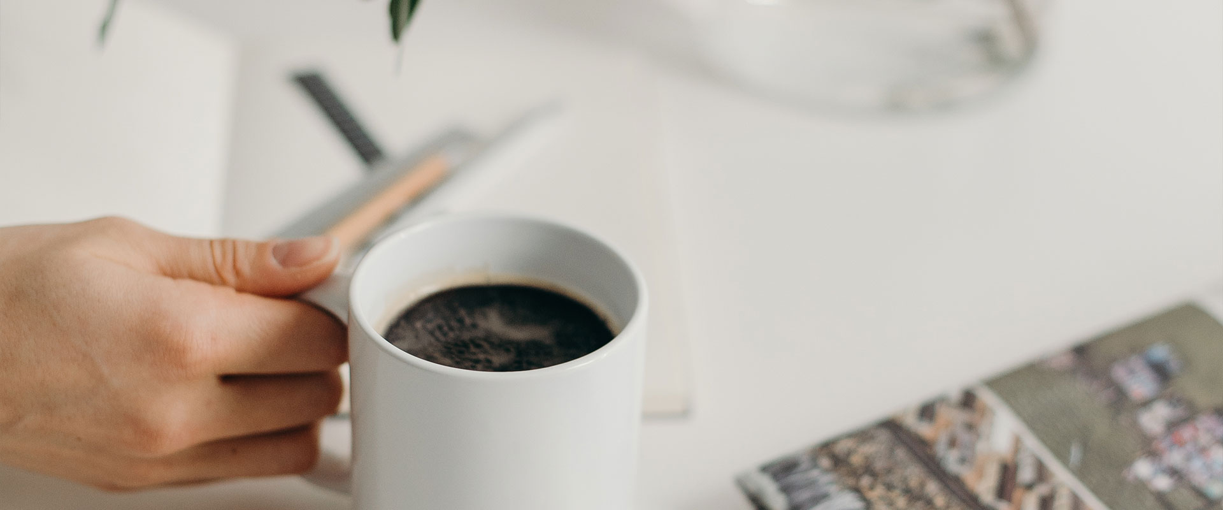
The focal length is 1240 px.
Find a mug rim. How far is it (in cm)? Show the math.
Pixel: (483, 373)
Endpoints: (349, 292), (647, 305)
Size in pixels = √((647 - 349)² + (305 - 292)²) = 298 px
Actual size ≈ 7.3 cm
Depth = focal length × actual size / size in pixels = 1240 × 7.3 / 298 = 30.4 cm
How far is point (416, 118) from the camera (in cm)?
58.4
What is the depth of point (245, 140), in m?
0.55
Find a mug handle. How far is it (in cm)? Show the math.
Pixel: (334, 423)
Endpoints: (332, 274), (334, 489)
Size in pixels = √((334 - 332)² + (489 - 274)²) = 215 px
Actual size ≈ 6.8 cm
Depth = focal length × actual size / size in pixels = 1240 × 6.8 / 215 = 39.2 cm
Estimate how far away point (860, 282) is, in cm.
48.9
